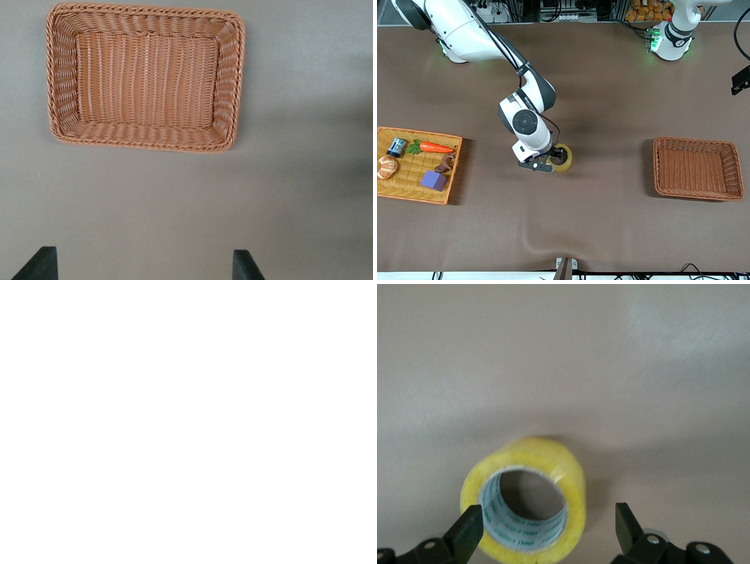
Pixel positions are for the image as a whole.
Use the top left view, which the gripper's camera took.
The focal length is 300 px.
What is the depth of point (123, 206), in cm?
65.3
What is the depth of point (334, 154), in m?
0.611
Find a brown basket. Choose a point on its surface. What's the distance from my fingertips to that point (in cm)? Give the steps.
Where the fingertips would meet: at (145, 265), depth ≈ 16.4 cm
Brown basket: at (145, 12), depth ≈ 50.5 cm
Ahead = object depth − fingertip depth = 50.5 − 16.4 = 34.1 cm
Right of the fingertips ≈ -2.2 cm
Down from the fingertips ≈ -30.0 cm
Total distance = √(ahead² + right² + down²) = √(34.1² + (-2.2)² + (-30.0)²) = 45.5 cm
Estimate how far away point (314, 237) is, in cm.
65.3
